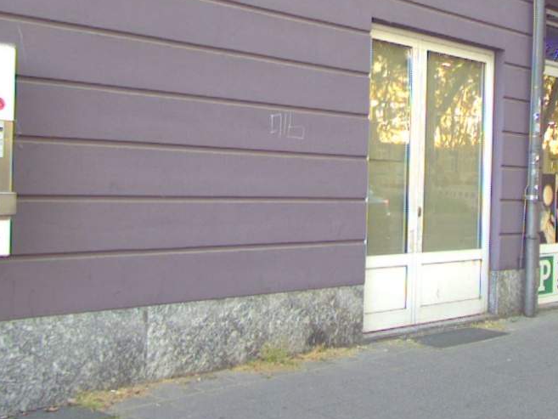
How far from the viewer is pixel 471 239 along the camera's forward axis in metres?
7.85

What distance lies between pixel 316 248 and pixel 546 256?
142 inches

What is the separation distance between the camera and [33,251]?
461 cm

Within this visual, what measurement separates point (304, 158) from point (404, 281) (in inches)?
65.8

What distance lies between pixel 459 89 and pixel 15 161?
14.6 ft

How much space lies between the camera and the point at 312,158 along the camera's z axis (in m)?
6.13

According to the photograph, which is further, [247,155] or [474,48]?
[474,48]

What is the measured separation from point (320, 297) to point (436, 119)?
2115 mm

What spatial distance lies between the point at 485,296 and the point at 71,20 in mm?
4829

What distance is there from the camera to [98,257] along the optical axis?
4886 mm

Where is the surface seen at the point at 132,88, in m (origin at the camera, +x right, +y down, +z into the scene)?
(-0.88, -0.70, 5.03)

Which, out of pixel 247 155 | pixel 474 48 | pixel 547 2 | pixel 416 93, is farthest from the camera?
pixel 547 2

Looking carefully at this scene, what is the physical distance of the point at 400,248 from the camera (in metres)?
7.10

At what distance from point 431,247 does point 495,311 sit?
3.53ft

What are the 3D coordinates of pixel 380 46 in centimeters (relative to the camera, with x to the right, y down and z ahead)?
(83, -128, 685)

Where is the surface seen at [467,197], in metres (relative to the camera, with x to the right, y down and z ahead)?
(1.74, -0.11, 7.79)

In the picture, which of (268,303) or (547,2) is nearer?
(268,303)

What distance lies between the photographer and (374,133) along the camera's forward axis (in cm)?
686

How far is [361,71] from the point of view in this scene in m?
6.44

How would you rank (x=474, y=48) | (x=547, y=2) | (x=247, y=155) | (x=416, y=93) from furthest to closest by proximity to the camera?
(x=547, y=2)
(x=474, y=48)
(x=416, y=93)
(x=247, y=155)

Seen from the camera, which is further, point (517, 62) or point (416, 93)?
point (517, 62)

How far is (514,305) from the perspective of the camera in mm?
8109

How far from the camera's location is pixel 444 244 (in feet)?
24.8
